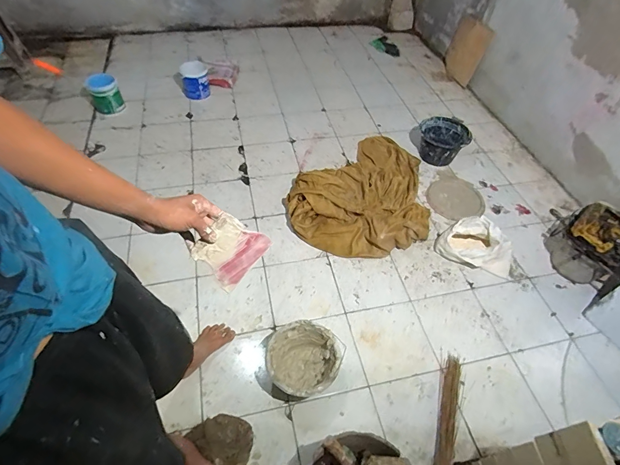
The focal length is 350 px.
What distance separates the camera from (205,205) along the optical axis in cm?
61.0

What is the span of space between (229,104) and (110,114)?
747mm

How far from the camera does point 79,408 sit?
0.466 metres

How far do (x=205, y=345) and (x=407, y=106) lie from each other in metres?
2.095

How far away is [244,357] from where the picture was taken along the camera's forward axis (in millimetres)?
1352

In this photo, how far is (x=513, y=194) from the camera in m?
2.005

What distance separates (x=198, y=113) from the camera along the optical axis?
236.0 cm

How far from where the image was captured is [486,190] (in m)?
1.997

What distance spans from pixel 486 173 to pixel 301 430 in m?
1.784

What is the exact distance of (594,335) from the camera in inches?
58.98

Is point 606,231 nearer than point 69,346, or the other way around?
point 69,346

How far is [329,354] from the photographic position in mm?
1262

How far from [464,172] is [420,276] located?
0.885 metres

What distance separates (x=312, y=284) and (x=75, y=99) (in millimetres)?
2024

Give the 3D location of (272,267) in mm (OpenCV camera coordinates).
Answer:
(-169, 158, 1598)

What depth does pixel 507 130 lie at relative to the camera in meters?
2.379

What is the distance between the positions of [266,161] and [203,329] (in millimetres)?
1070

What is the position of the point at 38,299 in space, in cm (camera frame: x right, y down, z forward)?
(-26.7, 6.6, 34.8)

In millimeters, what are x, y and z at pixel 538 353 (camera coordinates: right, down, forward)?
(917, 487, 1422)

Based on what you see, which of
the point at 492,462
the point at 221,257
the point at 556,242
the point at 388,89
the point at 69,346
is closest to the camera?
the point at 69,346

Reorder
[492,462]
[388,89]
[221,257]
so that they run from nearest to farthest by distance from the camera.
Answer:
[221,257] < [492,462] < [388,89]

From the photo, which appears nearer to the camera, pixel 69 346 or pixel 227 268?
pixel 69 346

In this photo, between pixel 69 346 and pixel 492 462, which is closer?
pixel 69 346
